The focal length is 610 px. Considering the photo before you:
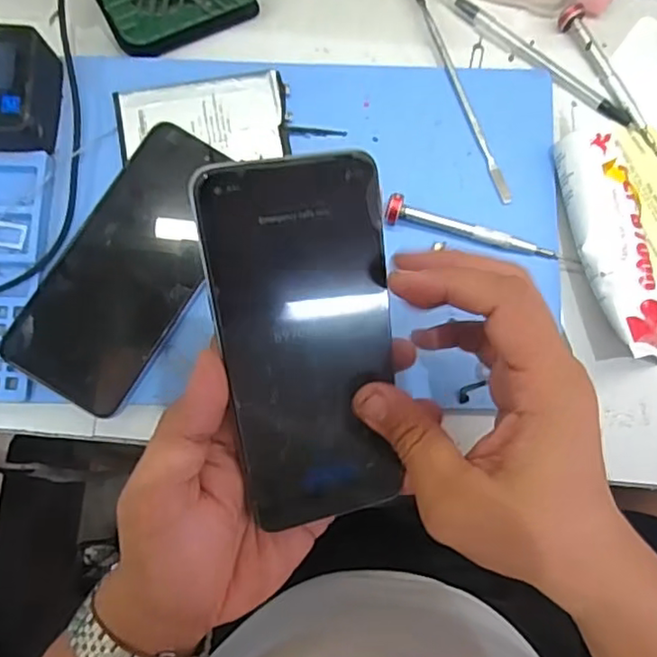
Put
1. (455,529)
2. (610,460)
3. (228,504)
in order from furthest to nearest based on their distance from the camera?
1. (610,460)
2. (228,504)
3. (455,529)

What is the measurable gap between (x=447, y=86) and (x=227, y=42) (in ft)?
0.48

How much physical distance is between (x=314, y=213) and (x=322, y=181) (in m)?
0.01

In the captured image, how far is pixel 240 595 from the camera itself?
0.931 feet

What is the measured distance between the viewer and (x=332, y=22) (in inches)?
16.76

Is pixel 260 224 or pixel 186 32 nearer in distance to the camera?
pixel 260 224

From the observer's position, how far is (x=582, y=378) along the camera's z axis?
0.797ft

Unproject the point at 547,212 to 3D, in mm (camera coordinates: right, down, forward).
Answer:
(136, -72, 378)

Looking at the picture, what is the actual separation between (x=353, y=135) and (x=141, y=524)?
26.6 cm

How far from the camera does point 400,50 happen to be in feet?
1.36

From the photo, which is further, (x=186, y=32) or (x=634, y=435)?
(x=186, y=32)

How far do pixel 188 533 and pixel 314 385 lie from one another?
8.0 centimetres

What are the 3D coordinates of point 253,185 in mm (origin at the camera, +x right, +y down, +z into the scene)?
(-28, -53, 237)

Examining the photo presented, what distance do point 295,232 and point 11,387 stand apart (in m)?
0.22

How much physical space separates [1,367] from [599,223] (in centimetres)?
35.5

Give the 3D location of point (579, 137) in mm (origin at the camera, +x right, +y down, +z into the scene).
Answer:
(149, -113, 362)

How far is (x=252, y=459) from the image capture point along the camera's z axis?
26.5 centimetres

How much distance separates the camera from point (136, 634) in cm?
27.1

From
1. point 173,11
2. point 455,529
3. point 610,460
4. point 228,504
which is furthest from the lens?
point 173,11

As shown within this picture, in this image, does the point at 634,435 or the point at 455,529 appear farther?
the point at 634,435

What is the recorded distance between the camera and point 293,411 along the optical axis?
0.27 m

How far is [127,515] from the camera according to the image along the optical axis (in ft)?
0.81

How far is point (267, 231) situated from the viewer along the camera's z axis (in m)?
0.24
